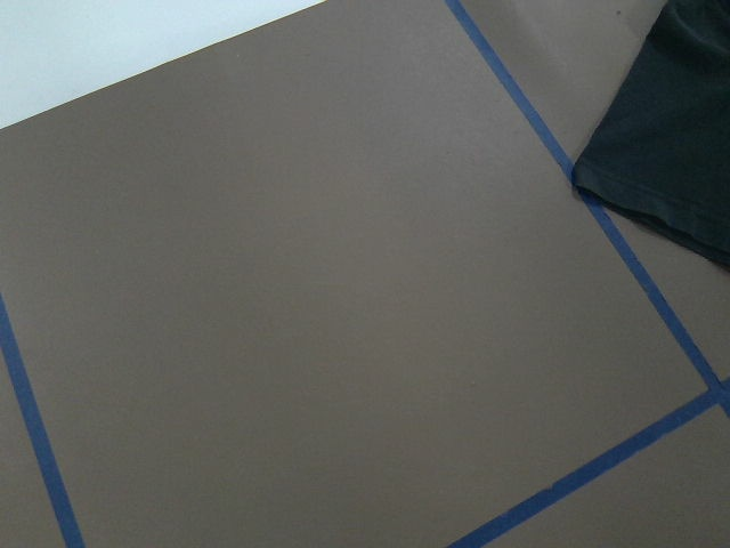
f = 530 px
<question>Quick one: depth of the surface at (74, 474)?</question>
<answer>The camera is separated from the surface at (74, 474) by 32.8 cm.</answer>
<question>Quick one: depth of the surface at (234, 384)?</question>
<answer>The camera is separated from the surface at (234, 384) by 34.7 cm.</answer>
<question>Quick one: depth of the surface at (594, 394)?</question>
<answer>The camera is separated from the surface at (594, 394) by 35.1 cm.</answer>
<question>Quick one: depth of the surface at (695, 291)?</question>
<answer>The camera is separated from the surface at (695, 291) by 37.2 cm.</answer>
